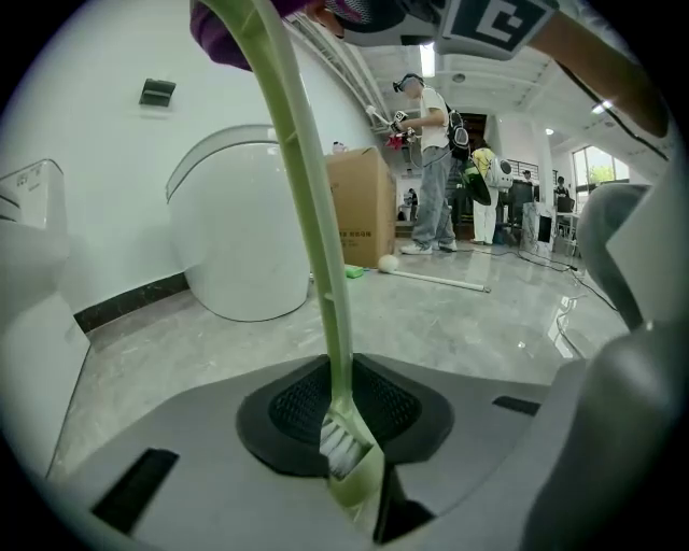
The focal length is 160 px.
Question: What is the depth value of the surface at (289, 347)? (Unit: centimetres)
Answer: Roughly 31.0 centimetres

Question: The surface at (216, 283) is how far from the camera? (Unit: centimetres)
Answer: Roughly 36.2 centimetres

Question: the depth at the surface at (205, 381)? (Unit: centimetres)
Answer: Roughly 21.0 centimetres

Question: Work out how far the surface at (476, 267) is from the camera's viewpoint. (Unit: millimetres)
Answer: Roughly 795 millimetres

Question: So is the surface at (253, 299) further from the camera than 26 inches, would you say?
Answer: No

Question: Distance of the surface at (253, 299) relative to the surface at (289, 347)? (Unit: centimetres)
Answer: Roughly 15.7 centimetres

